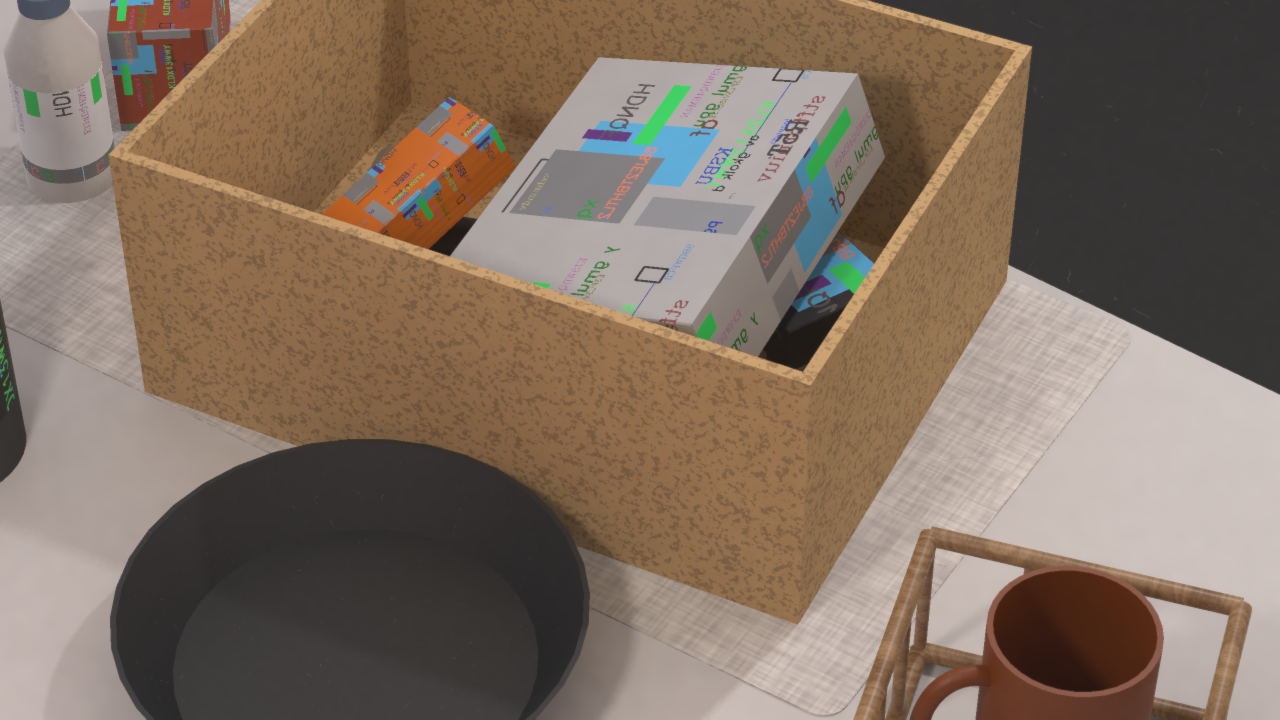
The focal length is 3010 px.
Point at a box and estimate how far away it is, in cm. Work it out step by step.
Position in the image: (685, 193)
Edges: (545, 129), (840, 226)
Apparent size = sqrt((840 - 545)^2 + (226 - 129)^2) = 311 px
Physical size ≈ 17.8 cm
Depth = focal length * physical size / apparent size = 3010 * 17.8 / 311 = 172.3 cm
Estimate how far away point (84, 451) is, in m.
1.653
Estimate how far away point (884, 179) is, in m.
1.738
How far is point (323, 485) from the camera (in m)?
1.596
